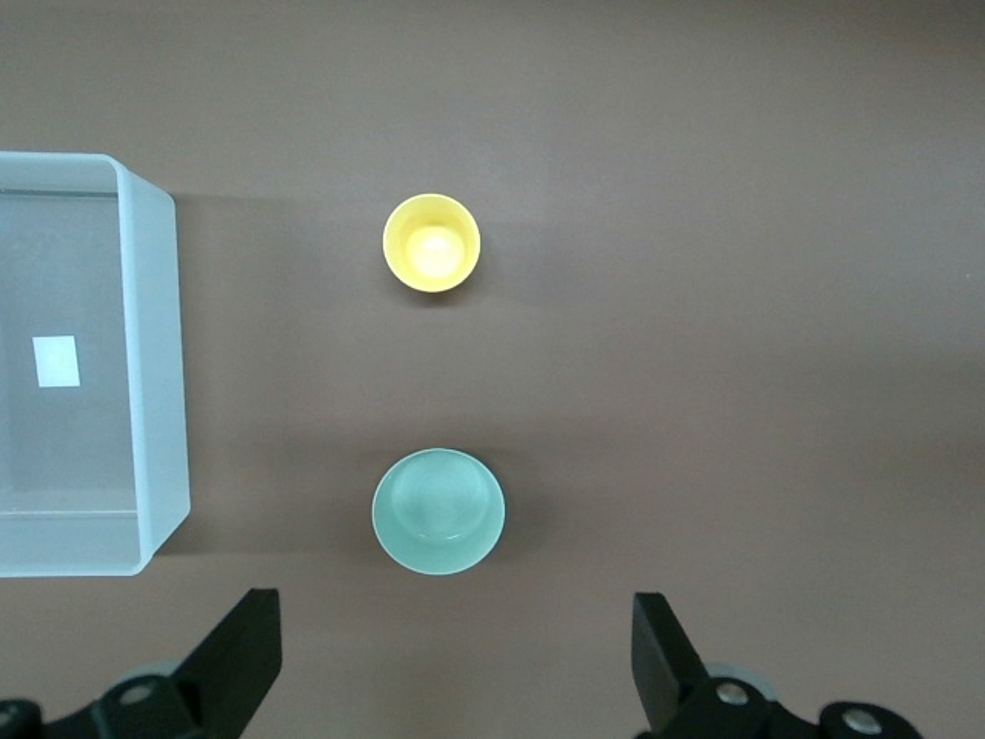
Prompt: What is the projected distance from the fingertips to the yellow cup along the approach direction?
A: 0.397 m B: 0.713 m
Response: A: 0.397 m

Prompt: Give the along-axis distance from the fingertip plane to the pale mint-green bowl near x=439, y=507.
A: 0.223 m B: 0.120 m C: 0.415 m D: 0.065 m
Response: C: 0.415 m

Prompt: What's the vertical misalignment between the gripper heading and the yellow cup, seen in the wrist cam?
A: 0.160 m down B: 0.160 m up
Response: B: 0.160 m up

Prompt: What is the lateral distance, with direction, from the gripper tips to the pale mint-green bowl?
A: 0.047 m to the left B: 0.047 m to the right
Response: A: 0.047 m to the left

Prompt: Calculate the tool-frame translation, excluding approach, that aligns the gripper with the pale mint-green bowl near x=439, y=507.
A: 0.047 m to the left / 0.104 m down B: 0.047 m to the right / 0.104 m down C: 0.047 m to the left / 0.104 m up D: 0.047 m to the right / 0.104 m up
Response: A: 0.047 m to the left / 0.104 m down

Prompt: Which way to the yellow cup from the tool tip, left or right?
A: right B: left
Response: B: left

